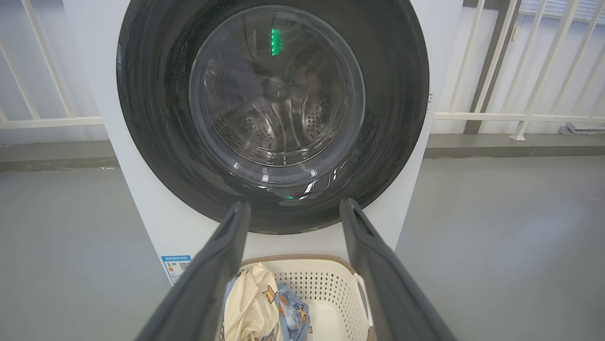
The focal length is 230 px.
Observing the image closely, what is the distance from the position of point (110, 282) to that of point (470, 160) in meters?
1.525

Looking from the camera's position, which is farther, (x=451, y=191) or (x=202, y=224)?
(x=451, y=191)

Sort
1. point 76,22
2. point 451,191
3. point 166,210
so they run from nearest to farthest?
point 76,22, point 166,210, point 451,191

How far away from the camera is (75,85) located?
992mm

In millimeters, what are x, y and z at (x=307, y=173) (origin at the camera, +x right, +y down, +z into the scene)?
(12, 17, 450)

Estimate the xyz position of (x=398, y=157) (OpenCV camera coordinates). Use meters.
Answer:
(0.161, -0.011, 0.388)

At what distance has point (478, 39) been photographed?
110.8cm

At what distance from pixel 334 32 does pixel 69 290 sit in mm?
834

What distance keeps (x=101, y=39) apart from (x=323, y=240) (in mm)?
522

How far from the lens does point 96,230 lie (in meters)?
0.742

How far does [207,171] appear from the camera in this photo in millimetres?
404

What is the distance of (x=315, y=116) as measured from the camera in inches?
16.64

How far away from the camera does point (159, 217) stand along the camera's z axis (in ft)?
1.473

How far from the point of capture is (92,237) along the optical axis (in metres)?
0.715

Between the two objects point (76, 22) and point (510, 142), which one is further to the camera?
point (510, 142)

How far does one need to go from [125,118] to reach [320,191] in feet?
1.081

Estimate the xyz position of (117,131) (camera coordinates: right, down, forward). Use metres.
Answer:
(-0.297, -0.054, 0.368)

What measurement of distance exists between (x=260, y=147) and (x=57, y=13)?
1.133 m

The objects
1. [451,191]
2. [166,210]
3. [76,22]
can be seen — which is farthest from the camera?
[451,191]

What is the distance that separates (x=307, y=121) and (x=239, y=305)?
1.125ft

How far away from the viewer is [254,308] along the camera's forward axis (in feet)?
1.326

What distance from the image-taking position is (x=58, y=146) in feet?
3.774
